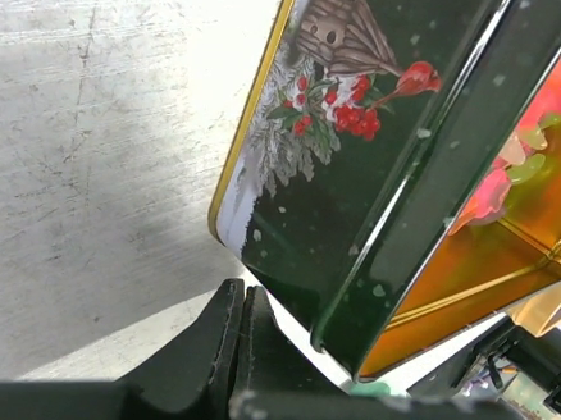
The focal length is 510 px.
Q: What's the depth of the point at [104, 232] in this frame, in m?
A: 0.112
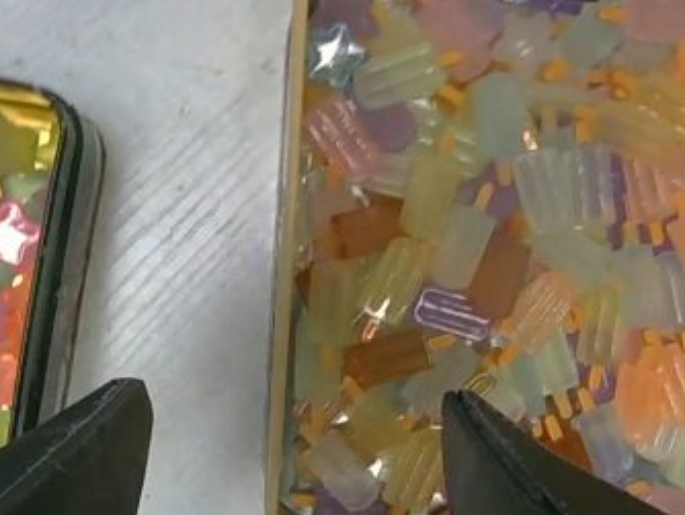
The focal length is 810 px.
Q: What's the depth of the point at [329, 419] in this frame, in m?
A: 0.260
